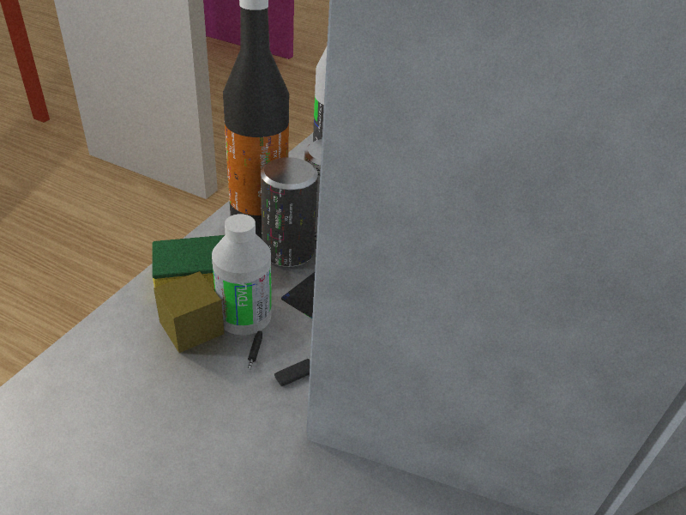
the can at 289,209 / the bottle at 243,276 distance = 12 cm.
estimated depth of the bottle at 243,276 = 60 cm.
more distant of the spot at 257,281 / the spot at 171,234 = The spot at 171,234.
the plug at 293,372 depth value = 61 cm.
viewer distance to the can at 289,209 = 68 cm.
